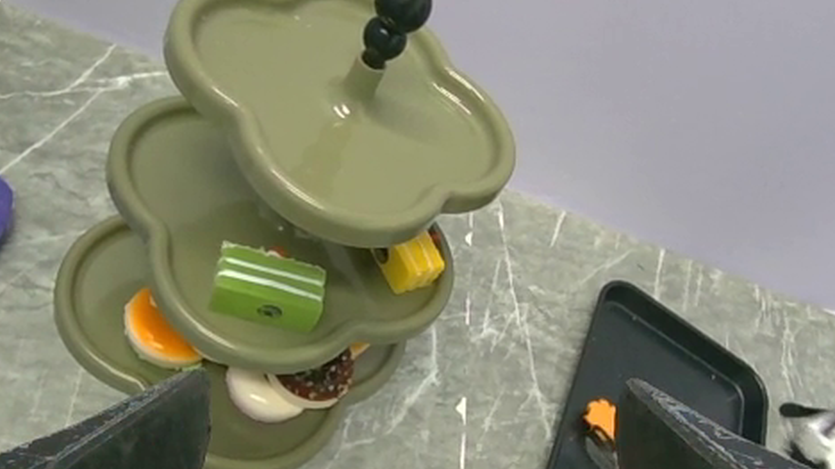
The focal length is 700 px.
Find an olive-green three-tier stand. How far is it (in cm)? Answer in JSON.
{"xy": [323, 132], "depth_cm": 37.5}
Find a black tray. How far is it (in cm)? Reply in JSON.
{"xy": [637, 339], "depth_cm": 78.8}
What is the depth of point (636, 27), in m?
0.640
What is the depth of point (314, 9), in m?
0.420
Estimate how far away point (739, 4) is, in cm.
61.6
